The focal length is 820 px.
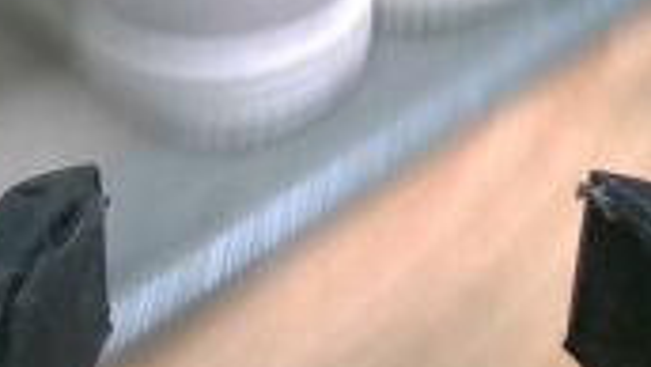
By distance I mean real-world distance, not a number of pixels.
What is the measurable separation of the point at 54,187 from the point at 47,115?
0.090m

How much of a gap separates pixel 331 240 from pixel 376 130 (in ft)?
0.088

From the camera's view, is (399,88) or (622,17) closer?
(399,88)

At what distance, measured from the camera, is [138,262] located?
14.8cm

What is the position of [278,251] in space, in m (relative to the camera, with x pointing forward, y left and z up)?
(0.154, 0.009, -0.013)

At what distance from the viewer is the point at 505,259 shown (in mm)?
159

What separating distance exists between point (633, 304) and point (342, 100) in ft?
0.333

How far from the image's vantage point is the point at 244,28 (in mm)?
155

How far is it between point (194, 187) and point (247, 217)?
0.014 meters

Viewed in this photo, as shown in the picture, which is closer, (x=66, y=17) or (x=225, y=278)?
(x=225, y=278)

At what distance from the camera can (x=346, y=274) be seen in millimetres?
154

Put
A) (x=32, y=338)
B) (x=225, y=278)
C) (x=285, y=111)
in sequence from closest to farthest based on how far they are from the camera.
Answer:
(x=32, y=338), (x=225, y=278), (x=285, y=111)

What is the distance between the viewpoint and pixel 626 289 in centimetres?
8.7

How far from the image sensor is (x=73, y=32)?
177 millimetres

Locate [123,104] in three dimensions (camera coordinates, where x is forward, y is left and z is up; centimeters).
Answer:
(17.3, 4.4, 1.7)

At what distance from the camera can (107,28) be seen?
0.160 meters

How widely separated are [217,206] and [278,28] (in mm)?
36

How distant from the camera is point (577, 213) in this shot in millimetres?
167

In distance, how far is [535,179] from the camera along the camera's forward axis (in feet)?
0.563

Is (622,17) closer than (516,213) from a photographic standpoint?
No

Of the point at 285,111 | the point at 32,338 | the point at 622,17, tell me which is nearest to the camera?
the point at 32,338

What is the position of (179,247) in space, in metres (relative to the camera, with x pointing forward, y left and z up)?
(0.150, 0.027, -0.012)
